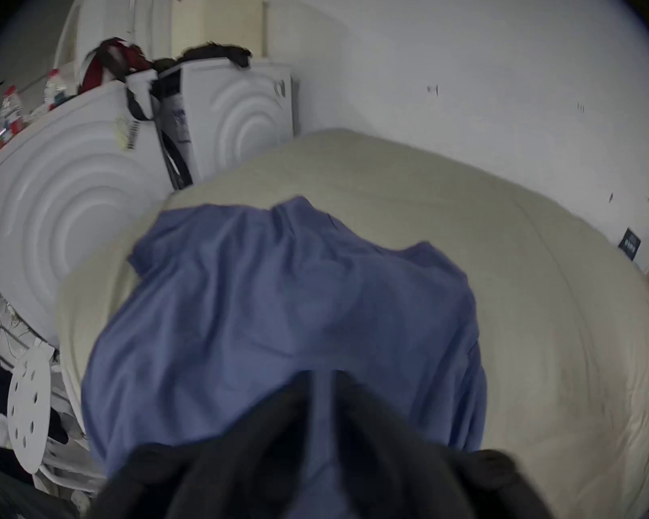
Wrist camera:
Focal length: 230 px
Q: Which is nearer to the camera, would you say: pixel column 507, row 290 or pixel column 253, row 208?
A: pixel column 507, row 290
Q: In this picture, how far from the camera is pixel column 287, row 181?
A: approximately 459 millimeters
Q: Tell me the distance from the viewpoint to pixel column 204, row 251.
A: approximately 279 millimeters
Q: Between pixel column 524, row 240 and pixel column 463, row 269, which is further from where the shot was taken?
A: pixel column 524, row 240
